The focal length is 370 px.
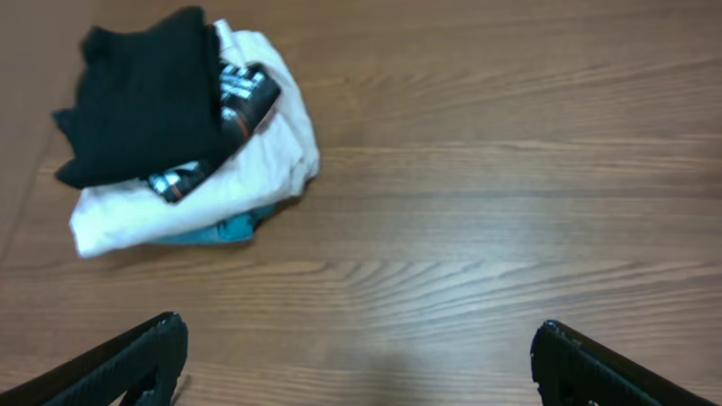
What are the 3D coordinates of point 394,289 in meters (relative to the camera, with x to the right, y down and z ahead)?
(0.038, 0.100, 0.431)

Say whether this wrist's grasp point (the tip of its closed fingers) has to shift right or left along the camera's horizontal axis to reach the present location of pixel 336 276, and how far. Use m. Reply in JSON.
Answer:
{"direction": "left", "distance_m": 0.030}

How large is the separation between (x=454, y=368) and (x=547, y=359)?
1.114ft

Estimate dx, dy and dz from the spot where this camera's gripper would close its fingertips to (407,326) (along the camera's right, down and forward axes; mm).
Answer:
(53, 105, 320)

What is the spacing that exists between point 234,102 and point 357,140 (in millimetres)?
170

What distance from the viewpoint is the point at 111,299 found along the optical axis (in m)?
0.463

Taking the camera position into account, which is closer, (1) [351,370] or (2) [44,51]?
(1) [351,370]

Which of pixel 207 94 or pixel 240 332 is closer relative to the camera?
pixel 207 94

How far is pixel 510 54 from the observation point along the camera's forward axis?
0.538 meters

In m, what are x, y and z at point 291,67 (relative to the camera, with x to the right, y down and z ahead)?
(-0.111, -0.215, 0.573)

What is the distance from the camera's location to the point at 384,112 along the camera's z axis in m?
0.524

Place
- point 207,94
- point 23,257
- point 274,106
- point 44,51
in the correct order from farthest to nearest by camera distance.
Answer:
1. point 44,51
2. point 23,257
3. point 274,106
4. point 207,94

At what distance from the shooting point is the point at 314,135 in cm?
52.2

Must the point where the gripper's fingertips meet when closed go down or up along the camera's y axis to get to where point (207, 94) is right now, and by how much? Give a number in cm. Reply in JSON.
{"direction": "up", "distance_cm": 14.7}

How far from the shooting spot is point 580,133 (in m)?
0.480

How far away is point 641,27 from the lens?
0.532m

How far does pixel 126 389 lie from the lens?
7.3 cm

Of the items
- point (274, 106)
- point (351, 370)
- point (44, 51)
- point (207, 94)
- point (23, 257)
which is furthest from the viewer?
point (44, 51)

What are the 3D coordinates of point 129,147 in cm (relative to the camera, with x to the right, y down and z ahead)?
(-22.7, -5.5, 35.5)

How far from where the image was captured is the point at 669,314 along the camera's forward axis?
39.1 centimetres

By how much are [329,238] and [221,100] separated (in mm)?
206

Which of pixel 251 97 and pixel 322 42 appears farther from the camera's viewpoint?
pixel 322 42

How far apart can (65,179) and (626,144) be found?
2.119ft

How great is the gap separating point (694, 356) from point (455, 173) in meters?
0.314

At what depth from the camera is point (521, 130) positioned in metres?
0.490

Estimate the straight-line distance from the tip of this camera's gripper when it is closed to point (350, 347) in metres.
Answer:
0.343

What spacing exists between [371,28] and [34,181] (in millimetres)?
567
